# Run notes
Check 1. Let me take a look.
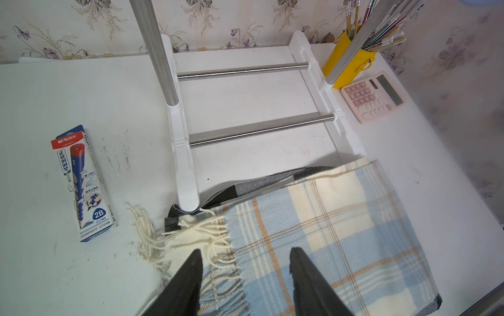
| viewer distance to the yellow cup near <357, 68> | 0.45 m |
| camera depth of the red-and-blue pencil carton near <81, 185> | 0.29 m |
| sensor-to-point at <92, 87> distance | 0.38 m |
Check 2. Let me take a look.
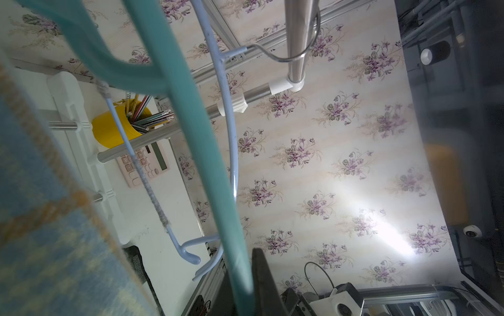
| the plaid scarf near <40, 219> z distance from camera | 0.07 m |
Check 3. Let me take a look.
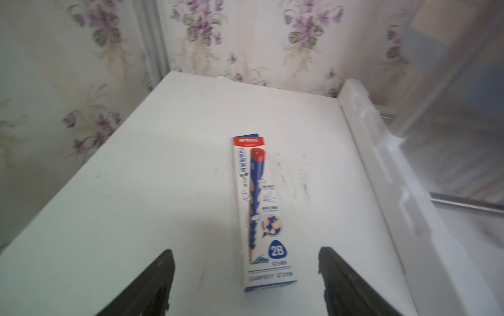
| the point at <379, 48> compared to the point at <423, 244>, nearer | the point at <423, 244> |
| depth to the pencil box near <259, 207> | 0.20 m |
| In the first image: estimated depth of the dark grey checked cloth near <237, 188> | 0.34 m |
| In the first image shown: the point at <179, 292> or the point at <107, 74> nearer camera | the point at <179, 292> |
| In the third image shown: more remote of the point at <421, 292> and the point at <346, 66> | the point at <346, 66> |
